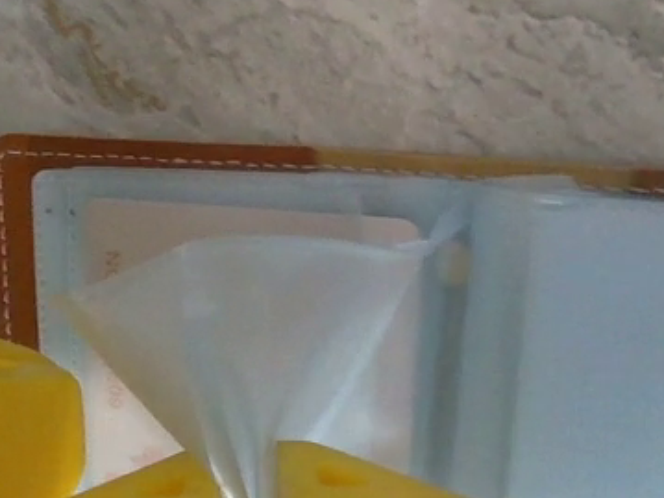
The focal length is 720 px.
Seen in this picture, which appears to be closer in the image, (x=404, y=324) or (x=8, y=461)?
(x=8, y=461)

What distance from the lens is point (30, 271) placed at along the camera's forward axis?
13.1cm

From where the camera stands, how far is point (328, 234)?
0.11 m

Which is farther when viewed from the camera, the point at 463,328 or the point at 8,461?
the point at 463,328

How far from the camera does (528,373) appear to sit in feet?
0.34

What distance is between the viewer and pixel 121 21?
0.382 feet

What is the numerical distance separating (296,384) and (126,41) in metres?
0.06

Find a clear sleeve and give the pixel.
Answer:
(241, 317)

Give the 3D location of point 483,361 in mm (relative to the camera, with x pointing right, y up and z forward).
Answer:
(21, -16, 106)

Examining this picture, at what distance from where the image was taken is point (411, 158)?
109mm

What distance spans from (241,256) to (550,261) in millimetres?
46

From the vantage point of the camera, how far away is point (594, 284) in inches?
3.93

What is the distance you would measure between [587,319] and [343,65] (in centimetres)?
4.9

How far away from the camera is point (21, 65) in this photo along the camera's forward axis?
123 millimetres

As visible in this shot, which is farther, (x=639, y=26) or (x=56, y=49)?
(x=56, y=49)

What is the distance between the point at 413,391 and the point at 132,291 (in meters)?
0.05

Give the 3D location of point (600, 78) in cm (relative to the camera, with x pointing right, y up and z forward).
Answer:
(3.6, 2.3, 10.1)

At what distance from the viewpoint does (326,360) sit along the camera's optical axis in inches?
4.46
